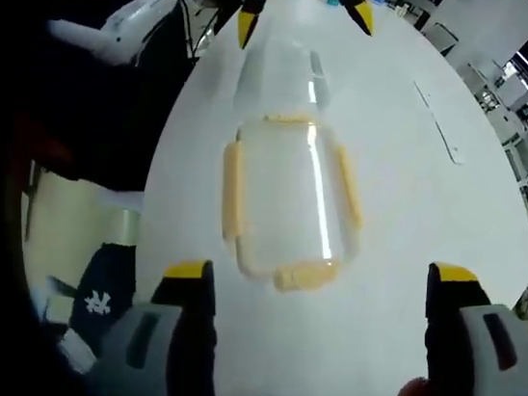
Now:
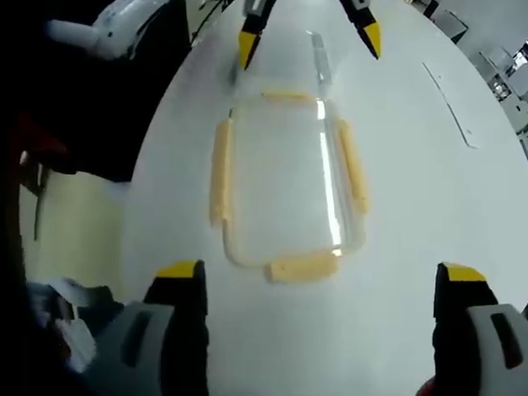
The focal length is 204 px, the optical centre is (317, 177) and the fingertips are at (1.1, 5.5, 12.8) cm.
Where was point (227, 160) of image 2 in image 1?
[239, 183]
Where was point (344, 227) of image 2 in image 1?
[341, 240]
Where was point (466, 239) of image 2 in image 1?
[454, 246]
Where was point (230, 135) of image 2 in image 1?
[240, 158]
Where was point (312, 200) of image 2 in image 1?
[312, 216]
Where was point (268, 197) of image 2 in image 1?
[274, 214]
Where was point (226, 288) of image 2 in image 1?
[237, 296]
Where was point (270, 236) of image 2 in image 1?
[276, 249]
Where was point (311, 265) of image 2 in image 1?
[312, 275]
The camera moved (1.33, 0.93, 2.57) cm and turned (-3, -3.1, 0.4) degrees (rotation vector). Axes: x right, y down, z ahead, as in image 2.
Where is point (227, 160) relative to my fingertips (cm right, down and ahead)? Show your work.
Match in image 1: (239, 183)
Lens distortion: too large to triangulate
Depth by eye ≈ 19.4 cm
Right of the camera ≈ -9.2 cm
Down from the camera ≈ -1.8 cm
Offset = (right, down, depth) - fingertips = (-9.2, -1.8, 19.4) - (1.1, 5.5, 12.8) = (-10.3, -7.3, 6.6) cm
Would closing now pinch that exact spot? no
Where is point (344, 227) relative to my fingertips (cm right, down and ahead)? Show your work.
Match in image 1: (341, 240)
Lens distortion: small
Without the rotation = (341, 240) rotated by (3, 3.1, -0.4) degrees = (352, 229)
Disparity in x = 352 - 344 = 8 px, too small to triangulate
Depth by eye ≈ 20.5 cm
Right of the camera ≈ 2.8 cm
Down from the camera ≈ 5.2 cm
Offset = (right, down, depth) - fingertips = (2.8, 5.2, 20.5) - (1.1, 5.5, 12.8) = (1.7, -0.3, 7.7) cm
Would closing now pinch that exact spot? no
